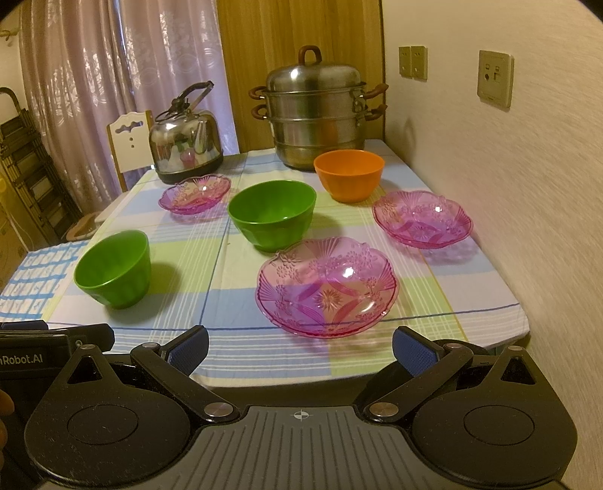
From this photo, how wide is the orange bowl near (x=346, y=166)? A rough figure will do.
13 cm
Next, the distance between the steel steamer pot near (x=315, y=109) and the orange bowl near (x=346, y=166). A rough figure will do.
16 cm
